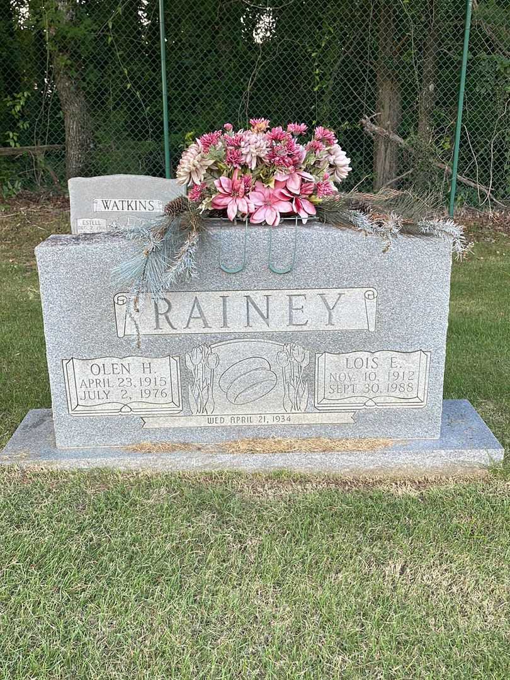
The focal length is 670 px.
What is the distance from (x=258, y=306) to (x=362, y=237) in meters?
0.51

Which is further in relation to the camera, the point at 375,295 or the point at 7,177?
the point at 7,177

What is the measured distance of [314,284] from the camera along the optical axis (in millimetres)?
2775

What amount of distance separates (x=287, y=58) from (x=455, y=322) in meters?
4.96

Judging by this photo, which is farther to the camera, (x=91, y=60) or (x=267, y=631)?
(x=91, y=60)

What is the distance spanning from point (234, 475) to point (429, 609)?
101cm

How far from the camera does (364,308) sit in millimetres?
2824

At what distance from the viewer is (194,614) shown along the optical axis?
2.13m

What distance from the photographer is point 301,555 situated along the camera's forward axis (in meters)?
2.37

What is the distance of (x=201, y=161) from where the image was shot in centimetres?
278

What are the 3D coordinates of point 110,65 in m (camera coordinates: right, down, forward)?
(-1.87, -3.56, 8.65)

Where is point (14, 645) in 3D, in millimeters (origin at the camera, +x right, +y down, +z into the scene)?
(-725, 923, 2014)

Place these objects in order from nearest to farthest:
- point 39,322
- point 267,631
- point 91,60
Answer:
1. point 267,631
2. point 39,322
3. point 91,60

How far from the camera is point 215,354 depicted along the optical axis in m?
2.86

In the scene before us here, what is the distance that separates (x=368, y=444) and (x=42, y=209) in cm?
716

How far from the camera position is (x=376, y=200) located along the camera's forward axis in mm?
2986

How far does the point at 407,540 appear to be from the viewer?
8.04 feet

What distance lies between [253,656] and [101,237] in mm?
1706

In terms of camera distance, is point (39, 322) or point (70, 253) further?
point (39, 322)

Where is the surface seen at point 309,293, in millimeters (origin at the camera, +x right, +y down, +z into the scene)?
(228, -194, 2791)

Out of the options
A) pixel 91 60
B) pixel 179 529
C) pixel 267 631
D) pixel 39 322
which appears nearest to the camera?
pixel 267 631

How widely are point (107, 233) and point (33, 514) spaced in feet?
3.85

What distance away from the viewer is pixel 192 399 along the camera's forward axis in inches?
115
